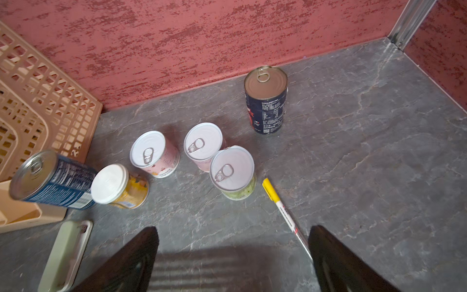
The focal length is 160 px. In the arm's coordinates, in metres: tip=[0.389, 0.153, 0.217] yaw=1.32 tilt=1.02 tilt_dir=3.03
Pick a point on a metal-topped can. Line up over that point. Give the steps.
Metal-topped can: pixel (266, 80)
Where the gripper would land: (259, 244)
Offset right in the picture: about 0.039 m
Offset up in the picture: about 0.226 m
Picture right, in the arm's axes = (cos(yaw), sin(yaw)) = (cos(1.32), sin(1.32)) = (0.248, 0.969)
Picture up, in the arm's axes = (-sin(yaw), cos(yaw)) = (-0.969, 0.248)
Move = offset right * picture right + offset up * picture up = 0.039 * (0.248, 0.969) + 0.226 * (-0.969, 0.248) = (-0.209, 0.094) m
New position = tip + move = (0.389, 0.153) + (-0.209, 0.094) = (0.180, 0.247) m
Distance to move = sqrt((-0.209)^2 + 0.094^2) = 0.229 m
Lined up before moving (within 0.02 m)? 0.229 >= 0.02, so no
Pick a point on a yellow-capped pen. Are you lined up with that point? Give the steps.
Yellow-capped pen: pixel (270, 190)
Where the gripper would land: (259, 244)
Offset right in the picture: about 0.025 m
Offset up in the picture: about 0.079 m
Picture right, in the arm's axes = (cos(yaw), sin(yaw)) = (cos(1.32), sin(1.32)) = (0.248, 0.969)
Picture up, in the arm's axes = (-sin(yaw), cos(yaw)) = (-0.969, 0.248)
Move = offset right * picture right + offset up * picture up = 0.025 * (0.248, 0.969) + 0.079 * (-0.969, 0.248) = (-0.070, 0.044) m
New position = tip + move = (0.389, 0.153) + (-0.070, 0.044) = (0.319, 0.197) m
Distance to move = sqrt((-0.070)^2 + 0.044^2) = 0.083 m
Lined up (within 0.02 m)? 0.083 >= 0.02, so no
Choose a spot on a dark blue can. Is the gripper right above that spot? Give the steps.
Dark blue can: pixel (51, 179)
Where the gripper would land: (259, 244)
Offset right in the picture: about -0.333 m
Offset up in the picture: about 0.085 m
Picture right, in the arm's axes = (cos(yaw), sin(yaw)) = (cos(1.32), sin(1.32)) = (0.248, 0.969)
Picture up, in the arm's axes = (-sin(yaw), cos(yaw)) = (-0.969, 0.248)
Move = offset right * picture right + offset up * picture up = -0.333 * (0.248, 0.969) + 0.085 * (-0.969, 0.248) = (-0.165, -0.302) m
New position = tip + move = (0.389, 0.153) + (-0.165, -0.302) = (0.224, -0.149) m
Distance to move = sqrt((-0.165)^2 + (-0.302)^2) = 0.344 m
Lined up (within 0.02 m)? 0.344 >= 0.02, so no
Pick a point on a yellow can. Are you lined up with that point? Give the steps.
Yellow can: pixel (120, 189)
Where the gripper would land: (259, 244)
Offset right in the picture: about -0.225 m
Offset up in the picture: about 0.076 m
Picture right, in the arm's axes = (cos(yaw), sin(yaw)) = (cos(1.32), sin(1.32)) = (0.248, 0.969)
Picture up, in the arm's axes = (-sin(yaw), cos(yaw)) = (-0.969, 0.248)
Move = offset right * picture right + offset up * picture up = -0.225 * (0.248, 0.969) + 0.076 * (-0.969, 0.248) = (-0.129, -0.199) m
New position = tip + move = (0.389, 0.153) + (-0.129, -0.199) = (0.260, -0.046) m
Distance to move = sqrt((-0.129)^2 + (-0.199)^2) = 0.237 m
Lined up (within 0.02 m)? 0.237 >= 0.02, so no
